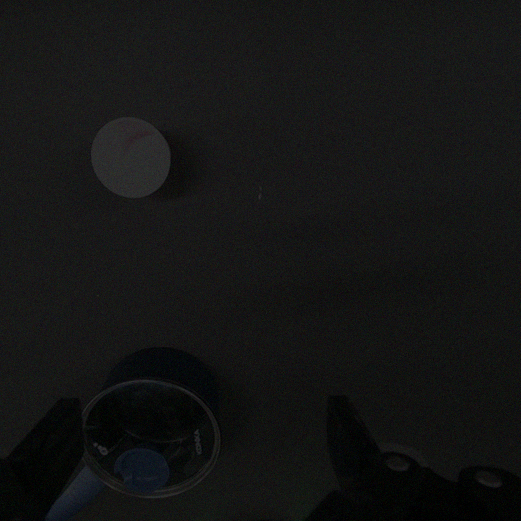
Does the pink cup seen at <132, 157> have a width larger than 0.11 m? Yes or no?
No.
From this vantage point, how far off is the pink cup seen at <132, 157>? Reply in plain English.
Measured from the camera, the pink cup seen at <132, 157> is 0.463 m away.
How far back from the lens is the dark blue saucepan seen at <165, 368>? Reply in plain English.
In this image, the depth of the dark blue saucepan seen at <165, 368> is roughly 0.507 m.
